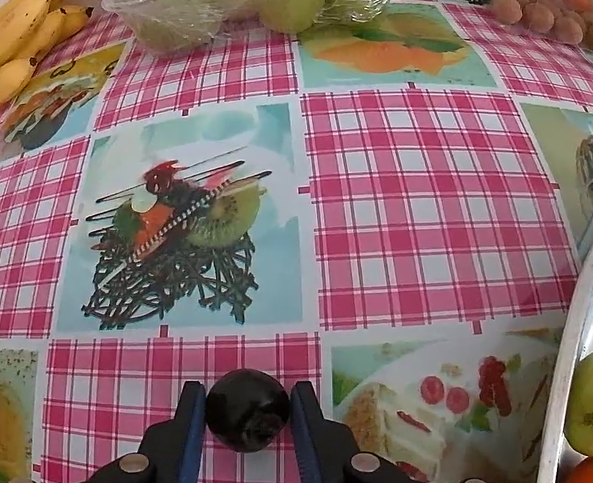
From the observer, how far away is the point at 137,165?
0.587ft

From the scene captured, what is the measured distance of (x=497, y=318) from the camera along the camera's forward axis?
129 mm

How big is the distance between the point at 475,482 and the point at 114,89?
0.268 meters

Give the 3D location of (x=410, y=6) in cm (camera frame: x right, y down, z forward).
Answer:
(9.2, -18.0, 23.7)

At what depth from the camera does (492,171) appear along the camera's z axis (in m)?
0.159

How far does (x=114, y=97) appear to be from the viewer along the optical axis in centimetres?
21.0

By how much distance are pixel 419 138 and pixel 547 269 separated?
83 millimetres

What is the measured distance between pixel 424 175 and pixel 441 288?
0.052 m

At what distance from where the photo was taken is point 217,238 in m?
0.155

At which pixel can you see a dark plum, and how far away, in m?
(248, 417), 0.103 m

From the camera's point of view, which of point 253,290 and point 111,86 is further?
point 111,86

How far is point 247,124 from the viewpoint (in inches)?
7.15

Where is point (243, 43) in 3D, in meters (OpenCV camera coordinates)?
(-0.029, -0.129, 0.218)

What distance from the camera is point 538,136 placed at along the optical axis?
0.548 ft

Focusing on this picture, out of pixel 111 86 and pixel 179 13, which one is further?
pixel 111 86

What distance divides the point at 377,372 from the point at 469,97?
5.99 inches

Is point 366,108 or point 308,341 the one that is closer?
point 308,341

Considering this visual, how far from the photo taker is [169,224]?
16.1 cm
